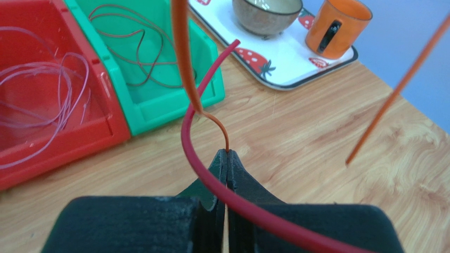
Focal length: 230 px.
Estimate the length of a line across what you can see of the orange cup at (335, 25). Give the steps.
Real span ≈ 8.1 cm
Edges: (318, 13), (355, 39)
Span in pixels = √((355 - 318)² + (39 - 13)²) = 45 px
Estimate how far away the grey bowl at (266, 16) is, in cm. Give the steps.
Real span ≈ 10.3 cm
Edges: (237, 17), (296, 17)
Span in pixels = 296 - 237 = 59 px
Distance = focal length × real span / span in pixels = 230 × 10.3 / 59 = 40.2 cm
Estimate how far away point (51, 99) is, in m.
0.261
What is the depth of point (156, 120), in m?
0.241
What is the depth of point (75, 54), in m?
0.228
